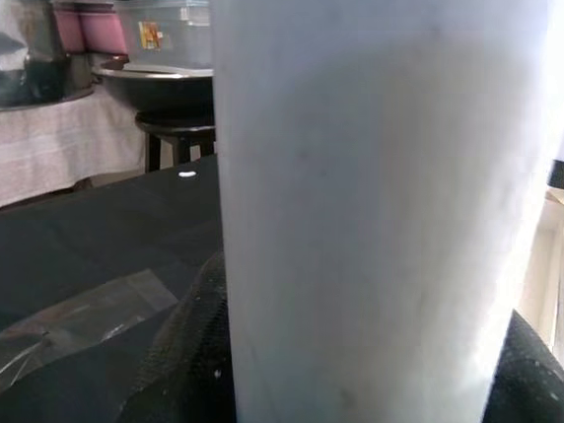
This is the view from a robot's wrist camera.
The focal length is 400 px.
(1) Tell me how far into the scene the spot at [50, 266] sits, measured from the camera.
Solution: 0.361 m.
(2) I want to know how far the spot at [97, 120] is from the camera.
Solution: 0.809 m.
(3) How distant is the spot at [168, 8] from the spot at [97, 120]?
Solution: 0.262 m.
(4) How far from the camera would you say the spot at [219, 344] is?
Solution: 0.063 m.
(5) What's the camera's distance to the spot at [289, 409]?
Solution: 0.059 m.
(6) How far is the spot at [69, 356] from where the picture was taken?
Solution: 0.275 m.
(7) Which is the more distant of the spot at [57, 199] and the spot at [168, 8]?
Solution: The spot at [168, 8].
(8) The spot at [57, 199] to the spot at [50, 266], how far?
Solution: 0.143 m.
